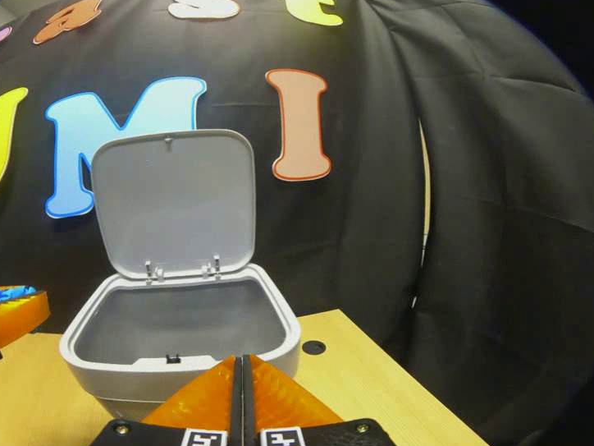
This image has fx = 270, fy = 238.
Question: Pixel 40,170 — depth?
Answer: 31.7 cm

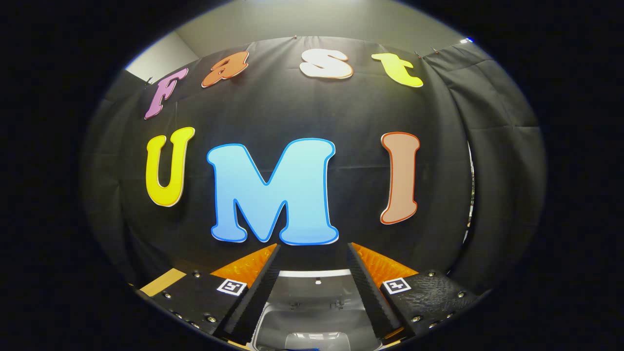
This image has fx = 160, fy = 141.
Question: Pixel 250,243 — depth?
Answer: 35.3 cm

